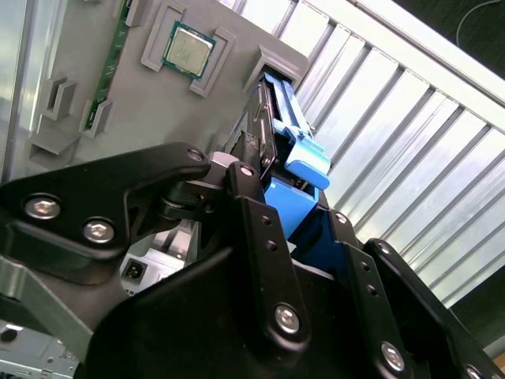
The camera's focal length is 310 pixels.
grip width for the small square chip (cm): 4
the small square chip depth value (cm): 27
